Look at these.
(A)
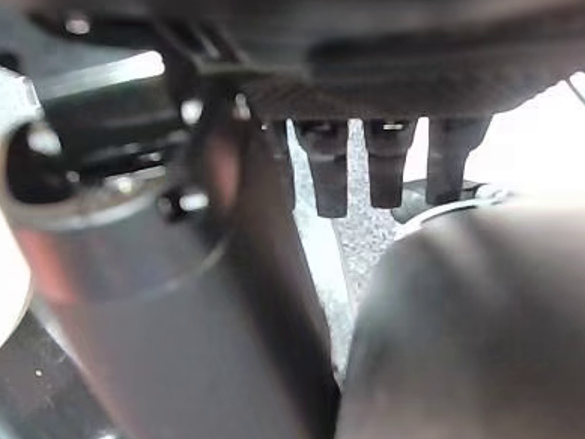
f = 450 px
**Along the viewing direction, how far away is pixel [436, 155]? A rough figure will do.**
0.14m

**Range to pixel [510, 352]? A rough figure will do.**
0.07m

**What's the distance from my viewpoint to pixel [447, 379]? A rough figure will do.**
0.07m

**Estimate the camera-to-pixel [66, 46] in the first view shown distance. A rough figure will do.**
0.06m

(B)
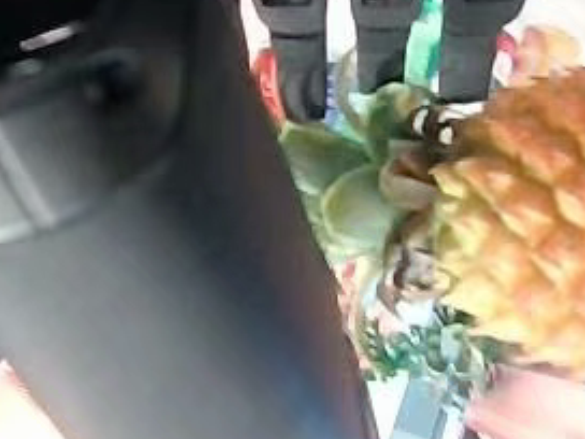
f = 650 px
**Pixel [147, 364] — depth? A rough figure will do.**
0.07m

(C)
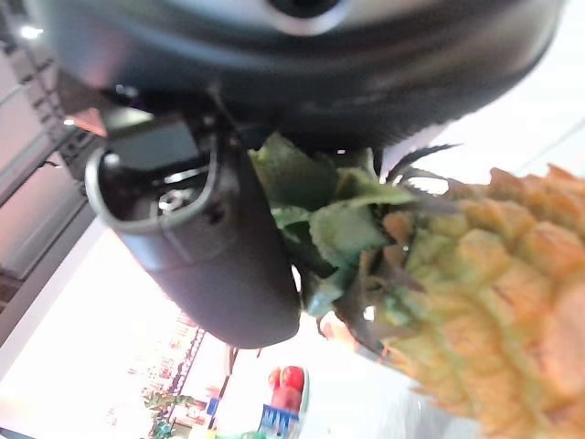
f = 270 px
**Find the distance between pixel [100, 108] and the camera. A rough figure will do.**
0.05m

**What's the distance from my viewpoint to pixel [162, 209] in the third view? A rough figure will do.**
0.06m

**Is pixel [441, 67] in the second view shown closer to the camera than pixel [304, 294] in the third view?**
Nope

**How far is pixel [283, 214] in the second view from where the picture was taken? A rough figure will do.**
0.08m

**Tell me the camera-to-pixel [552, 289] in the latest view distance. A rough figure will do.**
0.07m

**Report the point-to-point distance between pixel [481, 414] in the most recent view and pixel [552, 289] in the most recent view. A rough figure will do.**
0.04m

